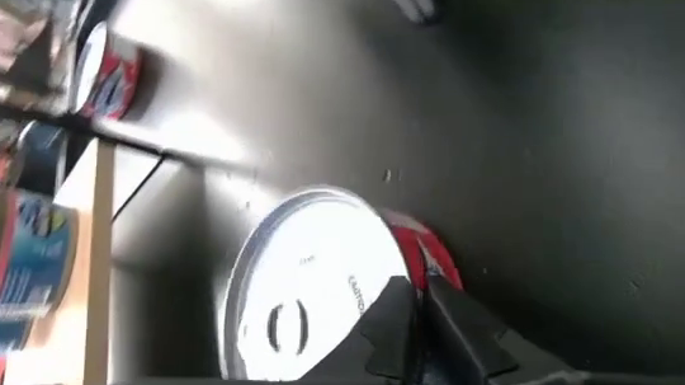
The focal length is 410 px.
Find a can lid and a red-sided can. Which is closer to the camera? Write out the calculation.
Can lid: at (320, 259), depth ≈ 12.0 cm
Red-sided can: at (108, 69), depth ≈ 31.7 cm
Compare the depths: 12.0 < 31.7
Closer to the camera: can lid
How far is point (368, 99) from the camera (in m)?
0.14
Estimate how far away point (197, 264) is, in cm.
20.4
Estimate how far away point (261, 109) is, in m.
0.18
